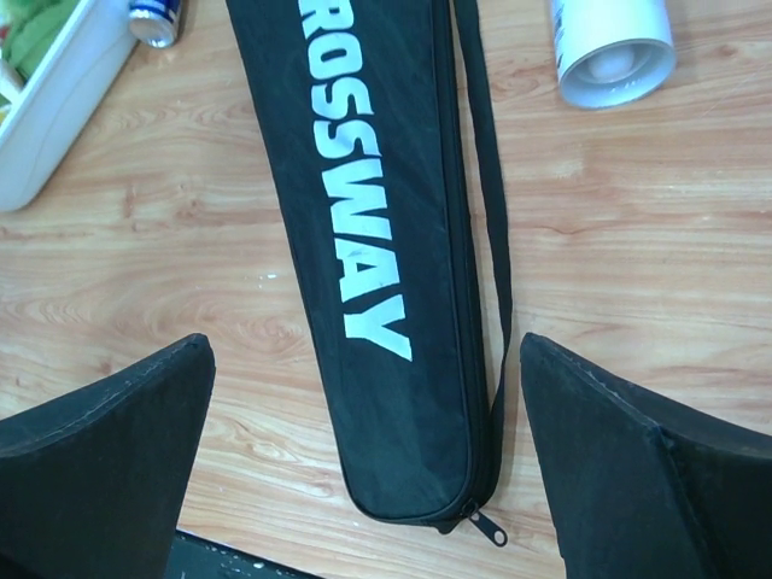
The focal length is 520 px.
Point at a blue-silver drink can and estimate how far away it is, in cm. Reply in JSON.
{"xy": [163, 29], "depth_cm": 54.1}
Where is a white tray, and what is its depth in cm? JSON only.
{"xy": [64, 91], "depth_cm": 54.5}
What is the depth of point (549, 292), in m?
0.33
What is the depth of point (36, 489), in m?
0.07
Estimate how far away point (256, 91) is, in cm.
46.6
